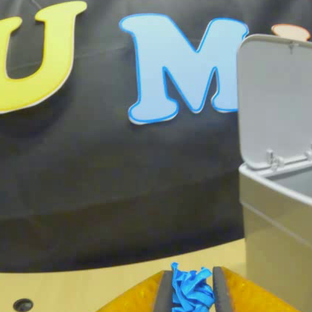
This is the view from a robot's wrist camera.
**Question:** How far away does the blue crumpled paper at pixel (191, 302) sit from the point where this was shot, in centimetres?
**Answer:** about 11.2 cm

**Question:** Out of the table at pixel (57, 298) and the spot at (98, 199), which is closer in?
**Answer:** the table at pixel (57, 298)

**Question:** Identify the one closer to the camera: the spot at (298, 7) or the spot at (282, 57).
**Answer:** the spot at (282, 57)

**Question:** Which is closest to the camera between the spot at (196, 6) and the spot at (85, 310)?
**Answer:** the spot at (85, 310)

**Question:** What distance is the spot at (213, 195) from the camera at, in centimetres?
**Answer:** about 61.2 cm

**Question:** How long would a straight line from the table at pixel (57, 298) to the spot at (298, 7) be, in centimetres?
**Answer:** about 123.4 cm

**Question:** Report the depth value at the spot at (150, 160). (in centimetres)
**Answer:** about 56.4 cm

